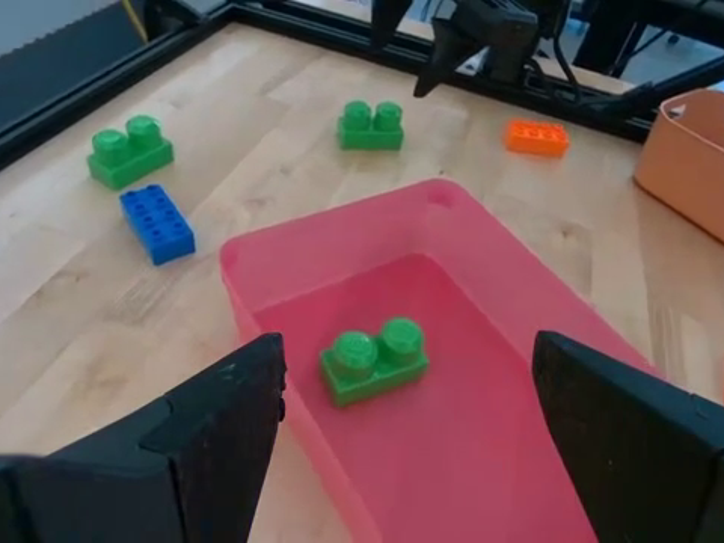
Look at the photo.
**How far into the scene is the surface at 527,484, counting from the camera (cm)?**
28.1 cm

**Give me the difference in range between the surface at 319,290 and the surface at 613,493, the first being farther. In cm, please.**
28.2 cm

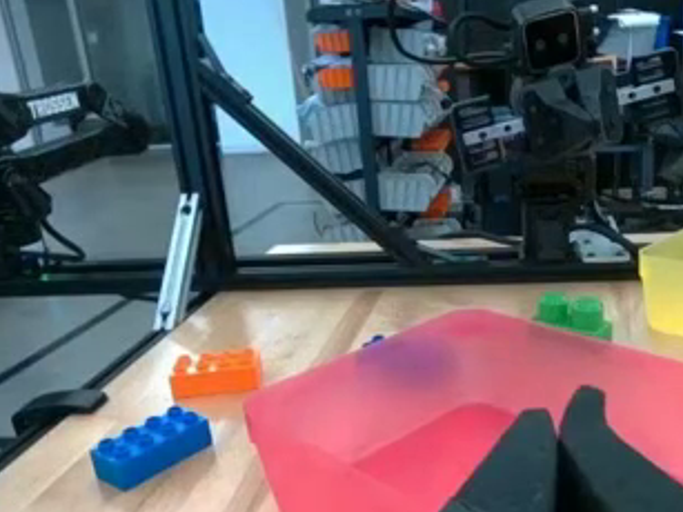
**How far into the scene is the surface at 657,370, counting from the camera (cm)?**
37.8 cm

**Give me the difference in range between the surface at 426,150 and the surface at 646,379, the first being farther. In cm, please.**
300.1 cm

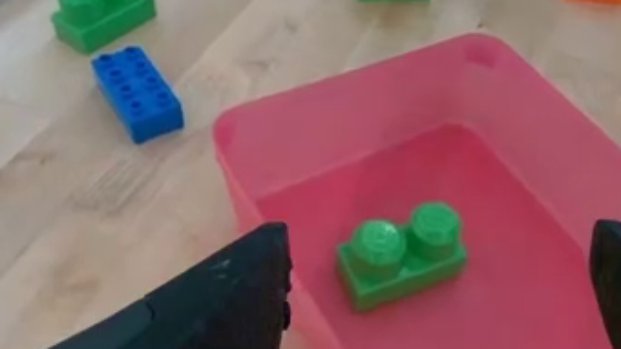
**How far into the scene is the surface at 455,55, counting from the camera (cm)?**
35.3 cm

**Give me the difference in range between the surface at 477,22 and the surface at 479,169, the first being farther. In cm, please.**
10.4 cm

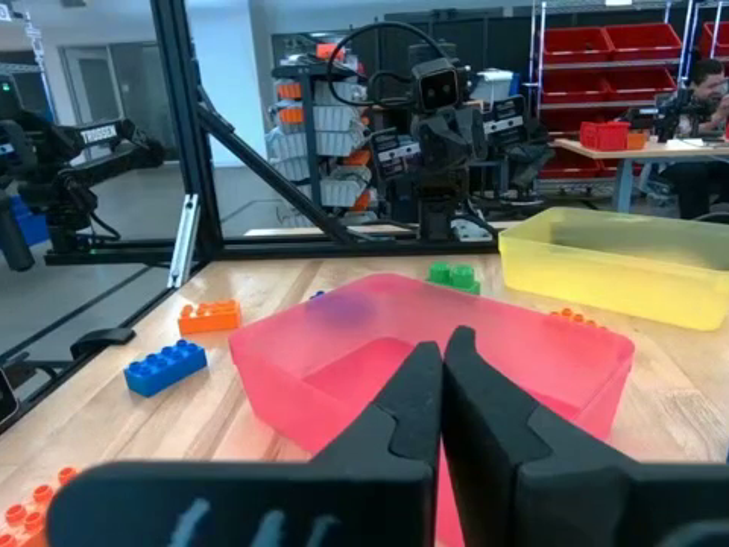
**How far into the scene is the surface at 635,63, counting from the camera (cm)?**
385.7 cm

**Give me the difference in range between the surface at 562,50 and the surface at 708,198, the first being farther. In cm, please.**
109.9 cm

